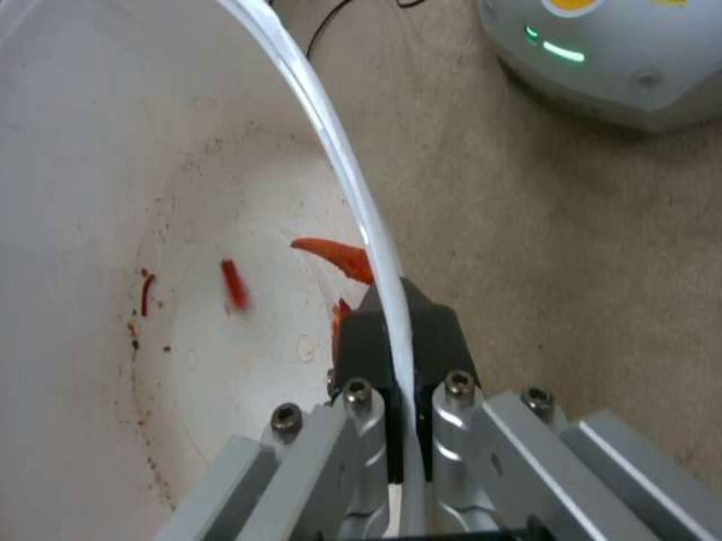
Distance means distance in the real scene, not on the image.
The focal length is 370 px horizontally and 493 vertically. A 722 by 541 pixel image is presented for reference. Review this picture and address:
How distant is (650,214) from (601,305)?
0.130 m

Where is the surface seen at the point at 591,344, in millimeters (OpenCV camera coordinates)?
(390, 92, 618)

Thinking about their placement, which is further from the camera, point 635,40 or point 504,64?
point 504,64

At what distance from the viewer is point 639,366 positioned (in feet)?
1.919

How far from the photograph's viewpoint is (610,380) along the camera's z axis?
1.981 ft

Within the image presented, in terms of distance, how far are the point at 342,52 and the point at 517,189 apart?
49.3 centimetres

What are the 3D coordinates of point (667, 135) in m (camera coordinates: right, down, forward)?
(0.485, -0.162, 0.577)

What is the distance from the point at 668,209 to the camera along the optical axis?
0.573 metres

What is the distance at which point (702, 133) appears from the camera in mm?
557

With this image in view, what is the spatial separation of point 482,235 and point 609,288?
8.62 inches

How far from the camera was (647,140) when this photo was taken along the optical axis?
1.930 feet

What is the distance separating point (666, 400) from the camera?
56.7 centimetres

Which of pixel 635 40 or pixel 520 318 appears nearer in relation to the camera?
pixel 635 40

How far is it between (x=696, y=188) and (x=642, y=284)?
0.426ft

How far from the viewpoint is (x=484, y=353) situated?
705mm

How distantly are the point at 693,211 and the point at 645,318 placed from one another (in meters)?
0.139

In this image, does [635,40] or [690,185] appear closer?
[635,40]

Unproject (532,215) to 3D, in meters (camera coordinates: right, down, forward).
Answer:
(0.313, -0.077, 0.670)

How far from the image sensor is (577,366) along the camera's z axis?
0.627 meters

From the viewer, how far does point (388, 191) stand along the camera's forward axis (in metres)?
0.823

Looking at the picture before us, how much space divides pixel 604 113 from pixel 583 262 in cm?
18.4

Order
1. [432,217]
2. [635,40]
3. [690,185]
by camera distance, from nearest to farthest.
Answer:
[635,40]
[690,185]
[432,217]

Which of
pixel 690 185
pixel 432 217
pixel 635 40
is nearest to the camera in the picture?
pixel 635 40
